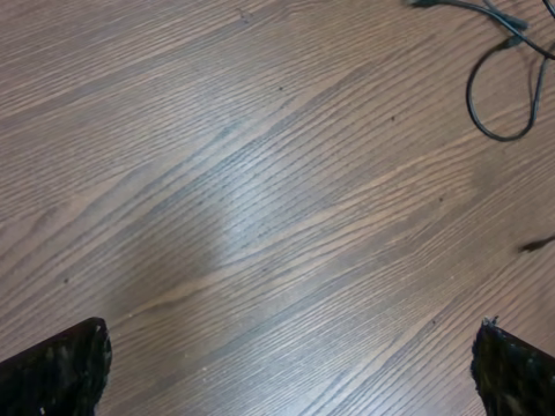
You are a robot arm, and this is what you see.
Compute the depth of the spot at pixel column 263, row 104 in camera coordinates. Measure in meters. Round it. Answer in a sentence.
The spot at pixel column 263, row 104 lies at roughly 0.40 m from the camera.
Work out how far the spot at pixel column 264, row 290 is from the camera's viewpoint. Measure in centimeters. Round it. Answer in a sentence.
The estimated depth of the spot at pixel column 264, row 290 from the camera is 39 cm.
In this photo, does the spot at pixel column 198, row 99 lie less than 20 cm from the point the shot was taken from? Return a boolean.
False
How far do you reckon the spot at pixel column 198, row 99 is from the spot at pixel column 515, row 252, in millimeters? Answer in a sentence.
distance from the spot at pixel column 198, row 99 to the spot at pixel column 515, row 252 is roughly 405 mm
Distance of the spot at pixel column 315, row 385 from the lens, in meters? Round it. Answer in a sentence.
The spot at pixel column 315, row 385 lies at roughly 0.39 m from the camera.
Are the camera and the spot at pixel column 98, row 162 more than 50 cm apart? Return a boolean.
False
